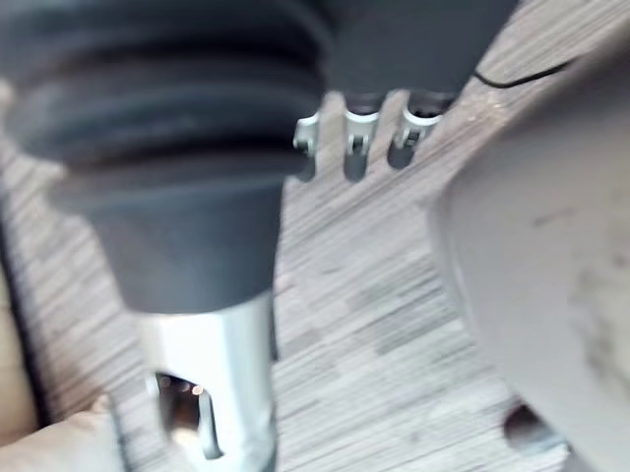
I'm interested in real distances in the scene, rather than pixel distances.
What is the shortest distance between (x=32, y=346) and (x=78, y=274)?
29.1cm

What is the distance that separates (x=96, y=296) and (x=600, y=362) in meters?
1.006

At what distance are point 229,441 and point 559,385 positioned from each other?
112mm

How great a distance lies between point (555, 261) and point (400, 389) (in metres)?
0.514

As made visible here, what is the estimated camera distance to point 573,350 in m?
0.096

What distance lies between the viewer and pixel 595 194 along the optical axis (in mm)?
86

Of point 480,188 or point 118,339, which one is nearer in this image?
point 480,188

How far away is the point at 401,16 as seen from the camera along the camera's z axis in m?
0.048

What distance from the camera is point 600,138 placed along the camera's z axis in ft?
0.280

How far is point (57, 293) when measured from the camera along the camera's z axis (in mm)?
886

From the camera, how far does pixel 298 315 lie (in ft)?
2.025

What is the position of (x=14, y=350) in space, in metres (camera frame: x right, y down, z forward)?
(-0.845, 0.301, 0.841)

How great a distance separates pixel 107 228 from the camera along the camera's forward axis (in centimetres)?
5.3

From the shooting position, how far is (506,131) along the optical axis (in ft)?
0.400

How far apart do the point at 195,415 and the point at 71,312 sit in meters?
1.041

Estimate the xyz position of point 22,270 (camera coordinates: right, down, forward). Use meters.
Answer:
(-0.933, 0.080, 0.961)

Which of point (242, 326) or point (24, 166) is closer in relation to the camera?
point (242, 326)

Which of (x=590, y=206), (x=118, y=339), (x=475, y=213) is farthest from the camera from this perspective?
(x=118, y=339)

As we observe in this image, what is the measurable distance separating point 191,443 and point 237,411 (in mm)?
12

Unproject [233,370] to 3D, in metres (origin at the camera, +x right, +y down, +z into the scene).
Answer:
(-0.016, 0.027, 0.064)

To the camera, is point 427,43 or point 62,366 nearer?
point 427,43

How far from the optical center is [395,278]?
55.9 cm

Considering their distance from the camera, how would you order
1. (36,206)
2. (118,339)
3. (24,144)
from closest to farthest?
(24,144), (118,339), (36,206)
